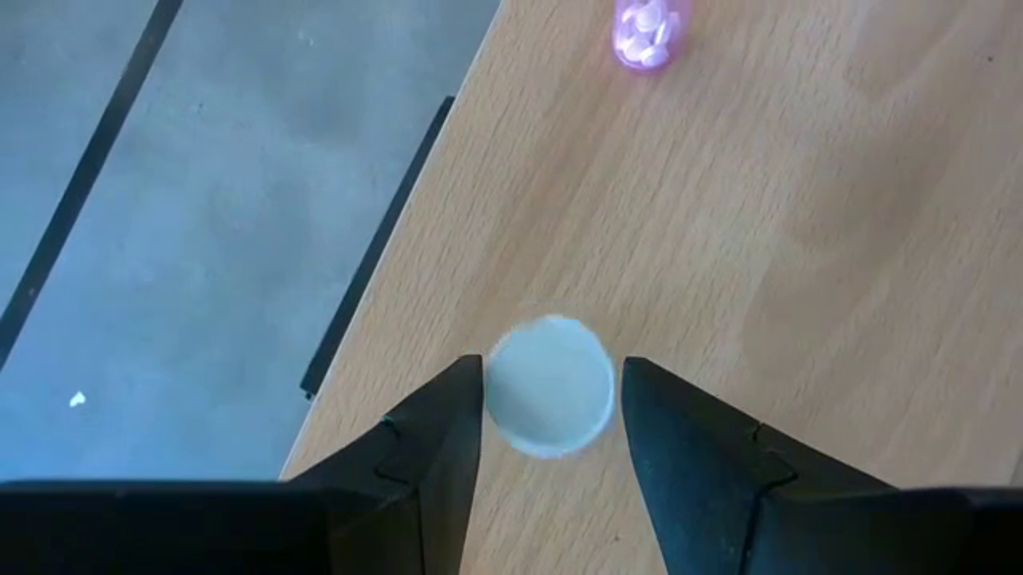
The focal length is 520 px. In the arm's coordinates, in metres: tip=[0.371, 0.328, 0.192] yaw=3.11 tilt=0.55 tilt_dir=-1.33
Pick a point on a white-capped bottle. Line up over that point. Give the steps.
White-capped bottle: at (549, 385)
Going straight down, the gripper lands at: (562, 382)
Error right in the picture: about -0.002 m
Error up in the picture: about -0.001 m
Picture right, in the arm's axes = (cos(yaw), sin(yaw)) = (cos(3.11), sin(3.11)) = (-1.000, 0.032)
Picture up, in the arm's axes = (-sin(yaw), cos(yaw)) = (-0.032, -1.000)
Move = error right * picture right + error up * picture up = -0.002 * (-1.000, 0.032) + (-0.001) * (-0.032, -1.000) = (0.002, 0.001) m
Goal = tip + move = (0.371, 0.328) + (0.002, 0.001) = (0.373, 0.329) m
Length of the move = sqrt(0.002^2 + 0.001^2) = 0.002 m
Lined up before moving (within 0.02 m)? 0.002 < 0.02, so yes
